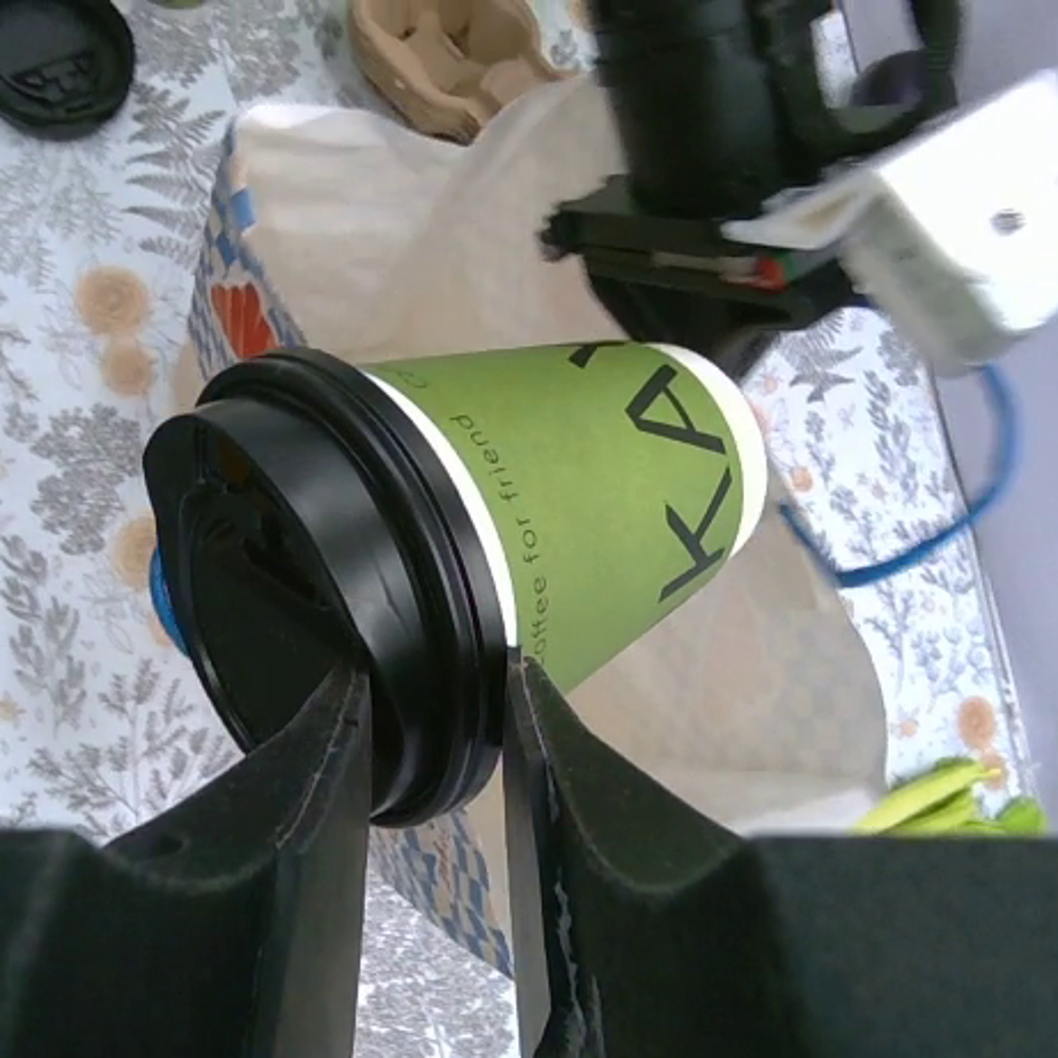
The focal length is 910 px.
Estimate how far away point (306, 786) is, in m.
0.091
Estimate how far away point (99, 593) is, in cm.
49.7
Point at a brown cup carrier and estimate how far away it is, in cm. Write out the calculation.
Location: (446, 58)
Edges: (363, 71), (558, 71)
Span in the image = 558 − 363 = 195 px
Real span ≈ 12.0 cm
Distance = focal length × real span ÷ span in the image = 910 × 12.0 ÷ 195 = 56.0 cm
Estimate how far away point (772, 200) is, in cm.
23.2
